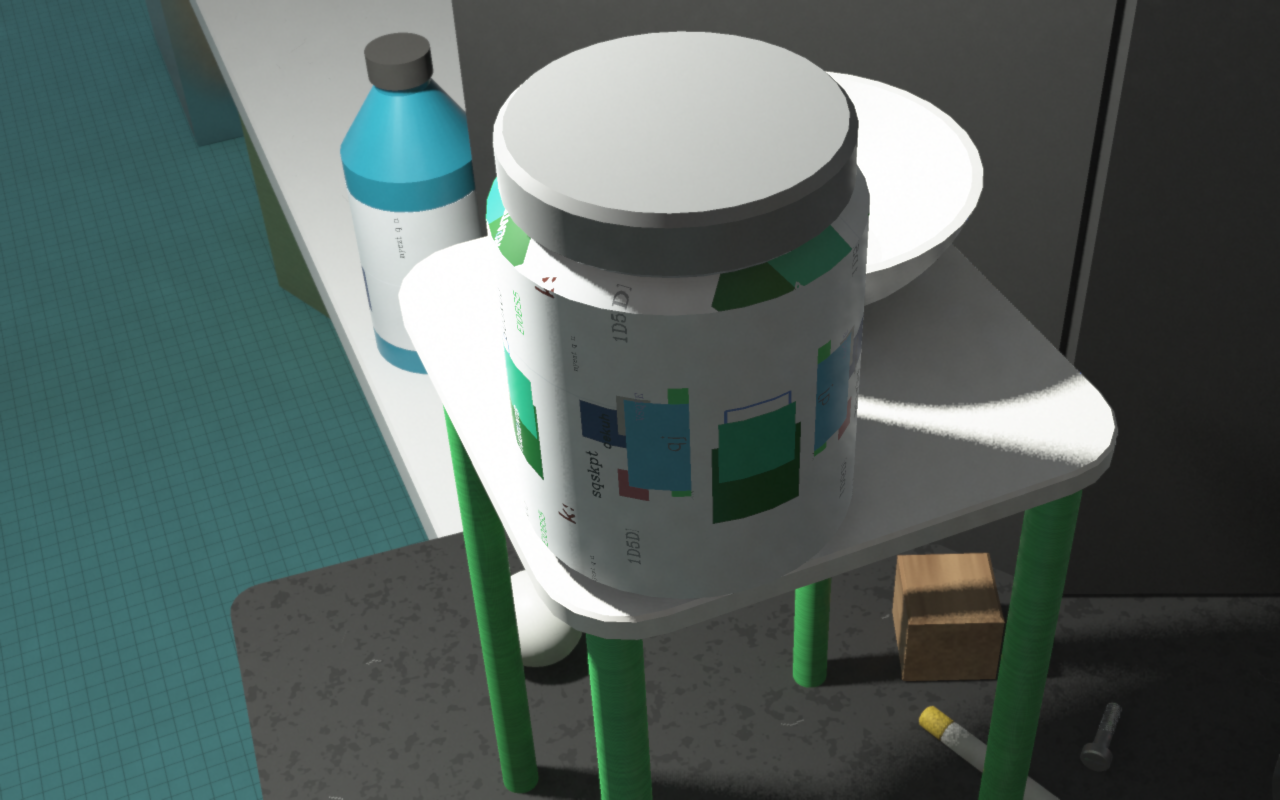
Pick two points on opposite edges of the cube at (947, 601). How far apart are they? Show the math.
Physical size: about 5.0 cm
Endpoints: (946, 554), (949, 679)
Apparent size = sqrt((949 - 946)^2 + (679 - 554)^2) = 125 px
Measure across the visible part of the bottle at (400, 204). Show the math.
Physical size: about 6.0 cm
Endpoints: (351, 210), (475, 195)
Apparent size = sqrt((475 - 351)^2 + (210 - 195)^2) = 125 px
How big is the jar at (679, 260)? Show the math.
Physical size: about 12.4 cm
Endpoints: (679, 32), (679, 598)
Apparent size = 598 - 32 = 566 px
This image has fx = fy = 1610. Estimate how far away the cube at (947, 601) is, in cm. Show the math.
Distance from the camera = focal length * physical size / apparent size = 1610 * 5.0 / 125 = 64.4 cm
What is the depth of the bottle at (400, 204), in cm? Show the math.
Distance from the camera = focal length * physical size / apparent size = 1610 * 6.0 / 125 = 77.3 cm
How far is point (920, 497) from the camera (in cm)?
39.1
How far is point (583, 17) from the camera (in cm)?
65.3
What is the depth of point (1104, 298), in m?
0.58
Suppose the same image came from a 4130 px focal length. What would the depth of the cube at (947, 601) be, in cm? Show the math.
Distance from the camera = focal length * physical size / apparent size = 4130 * 5.0 / 125 = 165.2 cm
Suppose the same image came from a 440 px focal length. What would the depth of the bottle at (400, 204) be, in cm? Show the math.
Distance from the camera = focal length * physical size / apparent size = 440 * 6.0 / 125 = 21.1 cm
